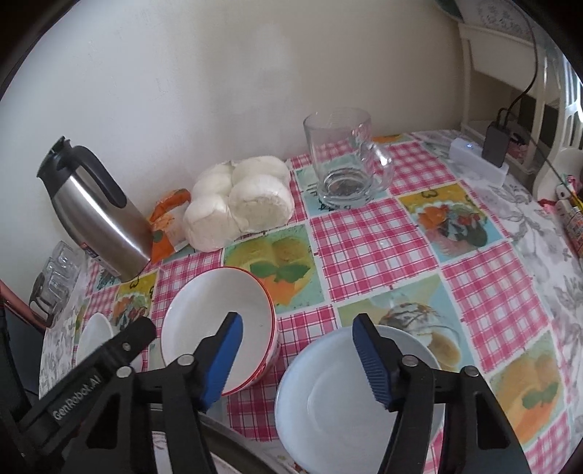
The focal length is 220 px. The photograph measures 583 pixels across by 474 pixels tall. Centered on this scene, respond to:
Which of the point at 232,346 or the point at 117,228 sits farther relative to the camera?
the point at 117,228

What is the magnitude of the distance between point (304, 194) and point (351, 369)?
255mm

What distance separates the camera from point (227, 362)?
8.8 cm

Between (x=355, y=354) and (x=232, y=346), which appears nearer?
(x=232, y=346)

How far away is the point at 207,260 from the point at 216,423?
0.717ft

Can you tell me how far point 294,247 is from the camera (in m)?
0.270

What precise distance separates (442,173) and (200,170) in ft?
1.507

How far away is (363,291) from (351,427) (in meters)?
0.130

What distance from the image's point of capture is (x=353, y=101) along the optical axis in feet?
1.175

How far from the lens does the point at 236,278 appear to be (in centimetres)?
19.5

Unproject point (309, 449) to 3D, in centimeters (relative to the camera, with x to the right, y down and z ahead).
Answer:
(1.0, 13.3, 11.3)

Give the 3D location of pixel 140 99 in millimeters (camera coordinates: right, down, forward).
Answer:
(-290, -296, 264)

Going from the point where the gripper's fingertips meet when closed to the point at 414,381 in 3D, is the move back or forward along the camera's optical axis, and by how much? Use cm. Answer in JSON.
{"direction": "back", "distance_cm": 7.0}

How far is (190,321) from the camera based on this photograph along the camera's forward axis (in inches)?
7.82

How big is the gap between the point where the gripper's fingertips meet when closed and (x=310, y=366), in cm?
4.7

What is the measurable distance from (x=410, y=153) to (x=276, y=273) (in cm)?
31.2

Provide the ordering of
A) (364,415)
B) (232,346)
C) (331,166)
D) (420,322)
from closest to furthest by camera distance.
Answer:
(232,346) < (364,415) < (420,322) < (331,166)

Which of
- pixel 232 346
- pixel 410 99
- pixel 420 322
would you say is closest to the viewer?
pixel 232 346

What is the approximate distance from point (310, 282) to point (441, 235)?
0.166 m

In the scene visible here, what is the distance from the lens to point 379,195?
29.1cm

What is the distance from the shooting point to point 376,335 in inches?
3.53

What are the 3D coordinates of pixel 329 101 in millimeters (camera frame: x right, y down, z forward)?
(67, -303, 356)

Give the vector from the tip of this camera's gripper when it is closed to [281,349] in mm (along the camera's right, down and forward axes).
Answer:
(-15, 53, 76)

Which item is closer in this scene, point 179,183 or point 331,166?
point 331,166

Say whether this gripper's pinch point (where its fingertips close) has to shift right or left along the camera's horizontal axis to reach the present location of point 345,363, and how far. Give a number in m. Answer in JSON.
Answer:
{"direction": "right", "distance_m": 0.037}

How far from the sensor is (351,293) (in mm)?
219

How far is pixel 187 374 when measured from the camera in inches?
2.59
